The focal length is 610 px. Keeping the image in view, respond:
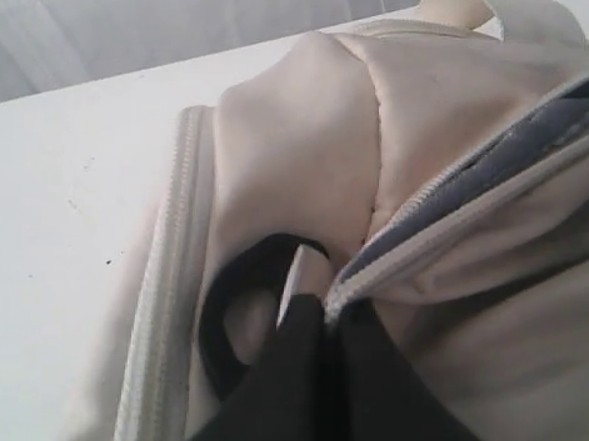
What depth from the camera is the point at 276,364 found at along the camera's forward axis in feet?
0.301

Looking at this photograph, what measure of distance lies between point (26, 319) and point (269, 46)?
1.063 ft

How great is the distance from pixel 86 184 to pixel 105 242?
75mm

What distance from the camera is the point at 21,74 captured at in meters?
0.629

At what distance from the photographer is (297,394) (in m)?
0.084

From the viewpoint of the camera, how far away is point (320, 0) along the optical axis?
0.587 metres

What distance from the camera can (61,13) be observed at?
0.580 m

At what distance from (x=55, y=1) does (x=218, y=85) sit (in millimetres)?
168

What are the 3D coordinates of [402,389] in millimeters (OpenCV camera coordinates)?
(15, 23, 85)

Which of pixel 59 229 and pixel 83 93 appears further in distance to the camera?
pixel 83 93

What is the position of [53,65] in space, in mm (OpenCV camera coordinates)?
(-242, -156, 624)

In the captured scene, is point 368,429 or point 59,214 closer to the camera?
point 368,429

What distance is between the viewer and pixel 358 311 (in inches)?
4.30

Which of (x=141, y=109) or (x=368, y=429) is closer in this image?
(x=368, y=429)

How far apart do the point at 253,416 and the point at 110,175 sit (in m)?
0.469

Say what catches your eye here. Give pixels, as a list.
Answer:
- main zipper [415,206]

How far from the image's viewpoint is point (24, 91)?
2.123ft

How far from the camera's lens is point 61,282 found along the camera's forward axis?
0.455 meters
